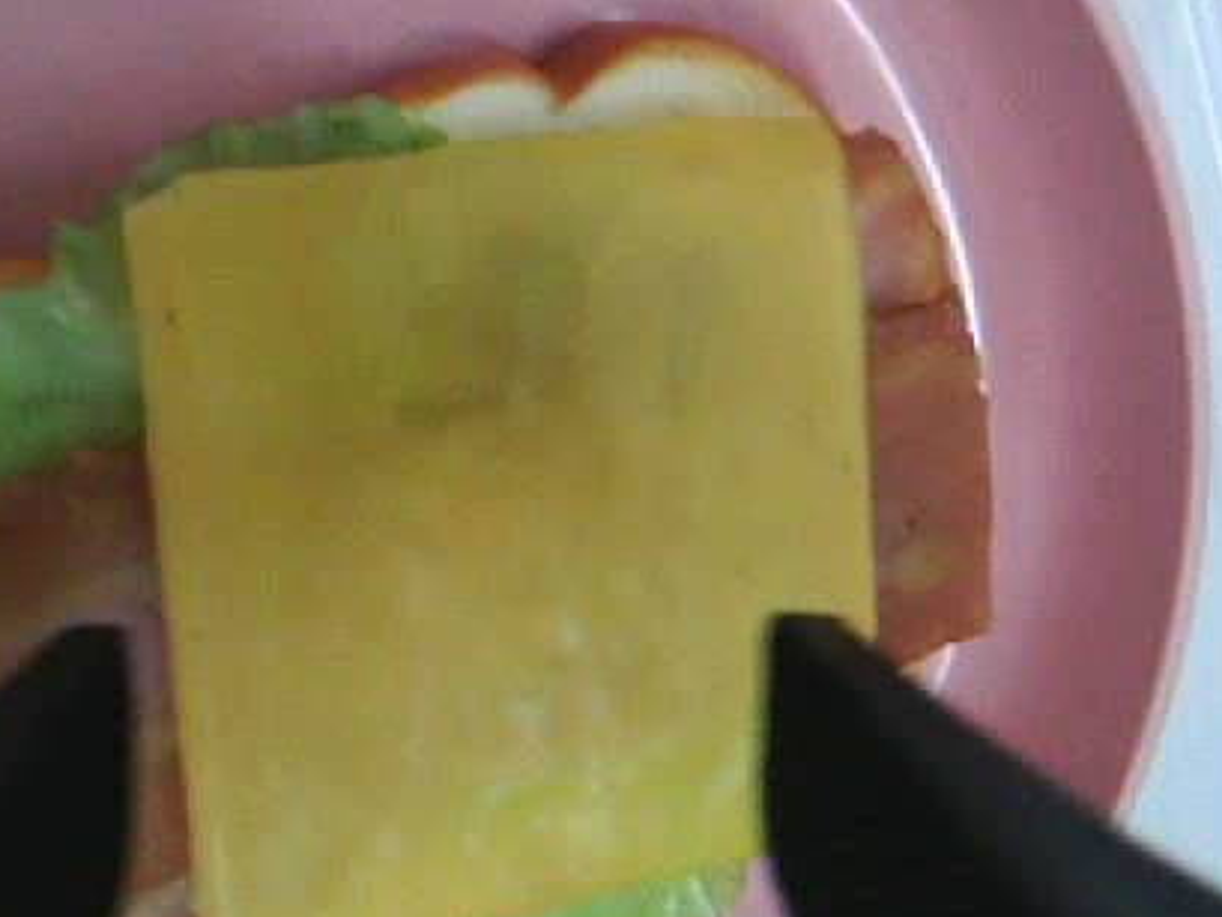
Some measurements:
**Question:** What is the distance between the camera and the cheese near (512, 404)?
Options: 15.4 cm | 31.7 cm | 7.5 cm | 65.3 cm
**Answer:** 15.4 cm

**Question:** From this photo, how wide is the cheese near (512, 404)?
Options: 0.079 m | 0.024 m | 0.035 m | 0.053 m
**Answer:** 0.079 m

